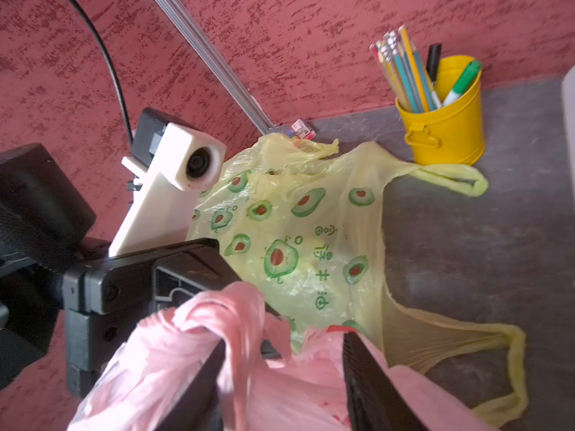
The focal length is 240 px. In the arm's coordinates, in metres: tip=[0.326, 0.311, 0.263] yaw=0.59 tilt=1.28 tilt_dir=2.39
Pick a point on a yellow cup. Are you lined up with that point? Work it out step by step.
Yellow cup: at (444, 123)
Where the gripper would land, going straight down: (430, 411)
Offset right in the image ≈ 0.128 m
Offset up in the image ≈ 0.251 m
Image right, in the arm's axes = (cos(yaw), sin(yaw)) = (cos(0.59), sin(0.59)) = (0.831, 0.556)
Image up, in the arm's axes = (-sin(yaw), cos(yaw)) = (-0.556, 0.831)
Move = offset right × image right + offset up × image up = 0.128 × (0.831, 0.556) + 0.251 × (-0.556, 0.831) = (-0.033, 0.280) m
Target = tip + move = (0.326, 0.311) + (-0.033, 0.280) = (0.293, 0.591) m
Length of the move = √((-0.033)² + 0.280²) = 0.282 m
Lined up (within 0.02 m)? 0.282 ≥ 0.02, so no
